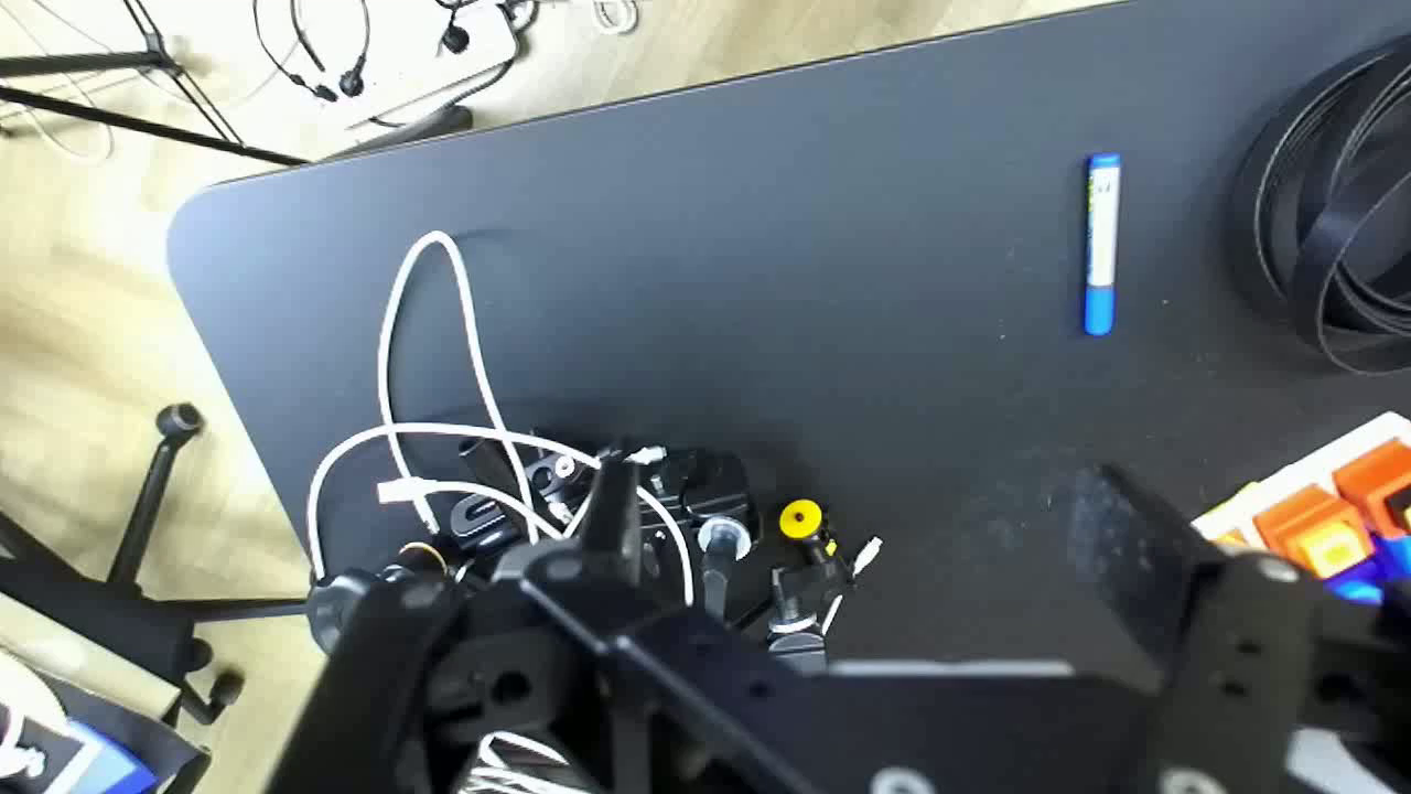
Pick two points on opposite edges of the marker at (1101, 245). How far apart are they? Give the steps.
Physical size ≈ 13.3 cm
Endpoints: (1099, 335), (1104, 154)
Size in the image = sqrt((1104 - 1099)^2 + (335 - 154)^2) = 181 px
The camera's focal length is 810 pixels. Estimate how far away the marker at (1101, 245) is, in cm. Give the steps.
Depth = focal length * physical size / size in the image = 810 * 13.3 / 181 = 59.5 cm
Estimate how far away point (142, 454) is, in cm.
170.7
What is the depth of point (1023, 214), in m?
0.575
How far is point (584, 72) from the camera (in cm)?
137.1
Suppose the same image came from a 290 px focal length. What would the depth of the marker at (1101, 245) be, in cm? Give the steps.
Depth = focal length * physical size / size in the image = 290 * 13.3 / 181 = 21.3 cm
